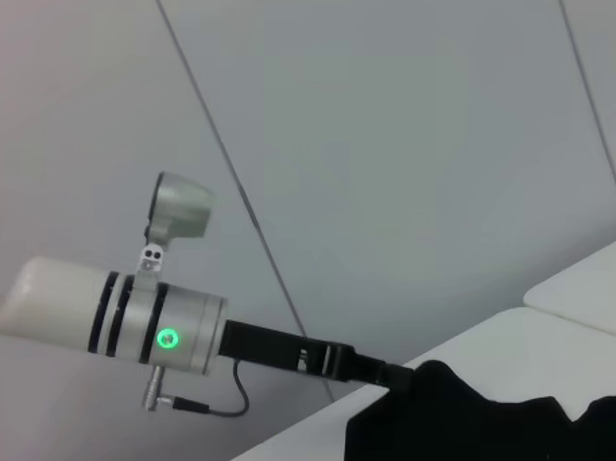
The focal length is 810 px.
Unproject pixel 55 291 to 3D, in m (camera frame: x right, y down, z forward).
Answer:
(-0.155, 0.038, 0.519)

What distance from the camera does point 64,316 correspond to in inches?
20.41

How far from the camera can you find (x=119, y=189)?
0.811 metres

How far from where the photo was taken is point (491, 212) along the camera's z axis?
901 millimetres

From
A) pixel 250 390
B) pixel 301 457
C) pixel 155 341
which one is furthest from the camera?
pixel 250 390

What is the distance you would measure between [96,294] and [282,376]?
0.394m

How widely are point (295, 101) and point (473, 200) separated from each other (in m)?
0.228

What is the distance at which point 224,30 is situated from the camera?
801mm

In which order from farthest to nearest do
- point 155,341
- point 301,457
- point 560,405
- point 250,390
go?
point 250,390 → point 301,457 → point 560,405 → point 155,341

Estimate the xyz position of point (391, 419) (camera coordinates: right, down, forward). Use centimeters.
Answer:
(6.4, 14.4, 62.5)

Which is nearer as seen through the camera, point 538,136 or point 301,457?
point 301,457

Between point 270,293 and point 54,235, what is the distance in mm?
221

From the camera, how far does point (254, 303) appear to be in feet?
2.843

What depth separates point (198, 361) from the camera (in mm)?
536

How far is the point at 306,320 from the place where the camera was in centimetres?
88.3

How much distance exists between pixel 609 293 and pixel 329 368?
0.352 m

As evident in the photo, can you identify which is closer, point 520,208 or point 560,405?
point 560,405

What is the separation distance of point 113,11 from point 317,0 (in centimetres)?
19.5

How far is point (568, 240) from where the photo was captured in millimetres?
928

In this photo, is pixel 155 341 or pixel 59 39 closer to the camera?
pixel 155 341

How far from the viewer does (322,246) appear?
0.870 metres

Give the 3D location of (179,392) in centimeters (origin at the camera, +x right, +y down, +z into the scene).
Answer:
(-13.1, 16.7, 86.0)

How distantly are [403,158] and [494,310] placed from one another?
0.208 metres
